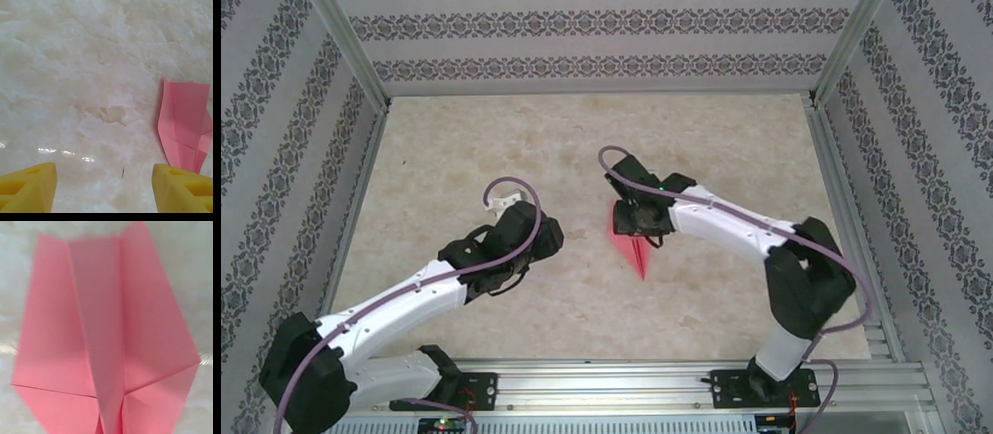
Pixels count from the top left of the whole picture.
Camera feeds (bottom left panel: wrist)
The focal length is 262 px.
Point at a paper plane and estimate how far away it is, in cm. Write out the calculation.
Position in the image: (102, 348)
Endpoints: (25, 401), (189, 333)
Size in the image = sqrt((189 - 25)^2 + (401 - 333)^2) = 178 px
True size: about 11.8 cm
Distance from the camera = focal length * true size / size in the image = 262 * 11.8 / 178 = 17.4 cm
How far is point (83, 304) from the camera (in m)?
0.173
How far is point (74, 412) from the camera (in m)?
0.177
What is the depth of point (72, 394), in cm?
17.8
